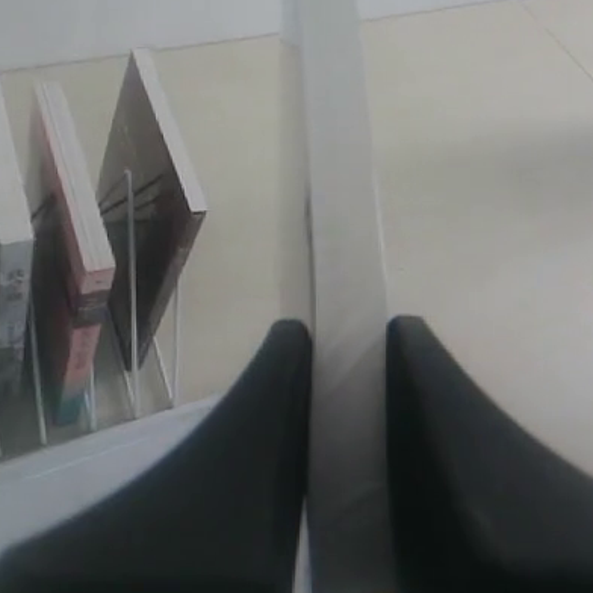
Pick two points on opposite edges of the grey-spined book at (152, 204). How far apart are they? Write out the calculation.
Real size ≈ 18.4 cm
Edges: (137, 50), (163, 310)
Size in pixels = √((163 − 137)² + (310 − 50)²) = 261 px
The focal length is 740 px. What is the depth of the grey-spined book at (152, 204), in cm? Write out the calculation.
Distance from the camera = focal length × real size / size in pixels = 740 × 18.4 / 261 = 52.2 cm
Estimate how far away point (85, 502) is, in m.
0.524
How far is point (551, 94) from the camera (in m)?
0.982
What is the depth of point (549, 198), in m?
0.858
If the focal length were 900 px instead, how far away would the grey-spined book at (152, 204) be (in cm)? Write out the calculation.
Distance from the camera = focal length × real size / size in pixels = 900 × 18.4 / 261 = 63.4 cm
